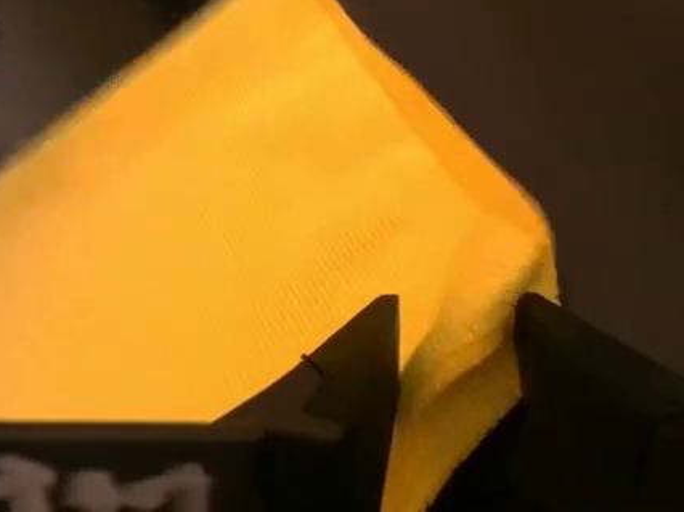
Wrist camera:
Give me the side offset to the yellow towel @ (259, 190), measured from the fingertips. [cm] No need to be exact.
6 cm left

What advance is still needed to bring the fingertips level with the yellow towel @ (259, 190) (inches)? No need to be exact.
3 in

